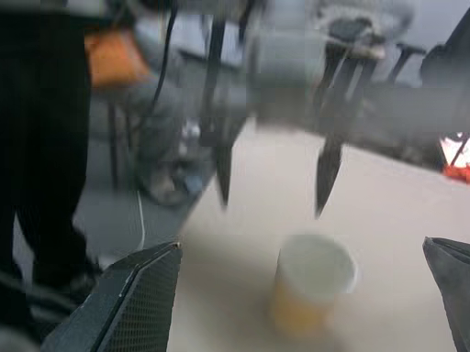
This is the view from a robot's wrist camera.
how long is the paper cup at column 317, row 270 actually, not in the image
9.8 centimeters
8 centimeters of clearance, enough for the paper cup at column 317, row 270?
yes
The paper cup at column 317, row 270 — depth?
32.0 centimeters
